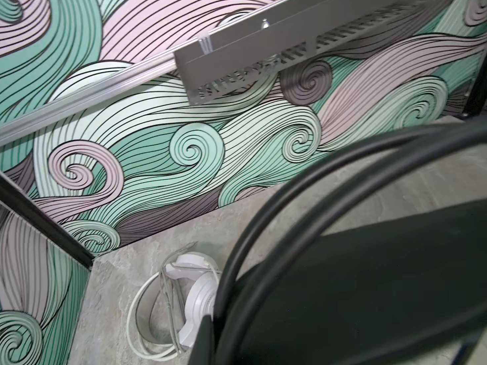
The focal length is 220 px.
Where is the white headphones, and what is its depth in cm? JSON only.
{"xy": [194, 266], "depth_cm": 46.4}
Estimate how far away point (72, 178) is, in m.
0.569
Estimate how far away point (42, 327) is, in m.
0.530
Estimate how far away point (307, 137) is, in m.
0.620
